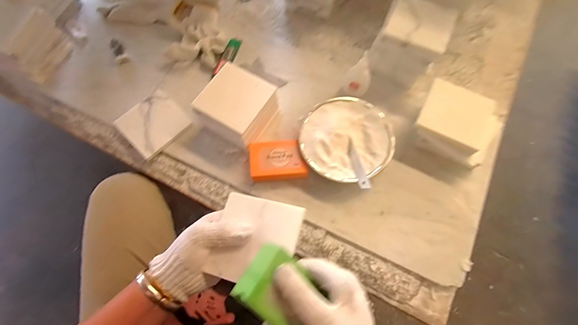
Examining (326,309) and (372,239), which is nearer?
(326,309)

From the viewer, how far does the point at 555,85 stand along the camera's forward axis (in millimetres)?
1493

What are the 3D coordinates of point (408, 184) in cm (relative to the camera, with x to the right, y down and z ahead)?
(19.8, 3.6, 50.3)

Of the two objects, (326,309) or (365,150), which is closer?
(326,309)

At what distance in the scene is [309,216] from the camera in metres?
0.491

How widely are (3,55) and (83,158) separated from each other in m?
1.047

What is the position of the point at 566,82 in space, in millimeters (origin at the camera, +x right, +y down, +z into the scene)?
(1344, -387, 1470)

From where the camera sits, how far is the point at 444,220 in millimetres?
478

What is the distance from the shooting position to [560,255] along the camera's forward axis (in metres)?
1.236

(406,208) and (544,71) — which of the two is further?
(544,71)

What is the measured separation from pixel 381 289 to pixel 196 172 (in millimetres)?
354

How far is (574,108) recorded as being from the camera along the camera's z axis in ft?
4.627

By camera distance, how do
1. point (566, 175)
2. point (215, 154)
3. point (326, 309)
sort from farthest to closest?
point (566, 175) → point (215, 154) → point (326, 309)

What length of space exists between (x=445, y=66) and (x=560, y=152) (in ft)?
3.991

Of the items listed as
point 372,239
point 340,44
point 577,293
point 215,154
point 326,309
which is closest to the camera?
point 326,309

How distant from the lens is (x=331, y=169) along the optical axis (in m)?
0.480

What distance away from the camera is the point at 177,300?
1.172 ft

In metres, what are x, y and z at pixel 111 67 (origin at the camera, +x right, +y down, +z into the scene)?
(-0.353, -0.190, 0.602)

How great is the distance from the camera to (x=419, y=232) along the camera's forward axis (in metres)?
0.477

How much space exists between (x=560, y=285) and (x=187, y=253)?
5.059 feet

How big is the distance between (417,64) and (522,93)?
1436mm

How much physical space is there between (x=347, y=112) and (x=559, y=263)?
1328mm

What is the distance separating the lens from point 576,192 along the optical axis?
1.270 metres
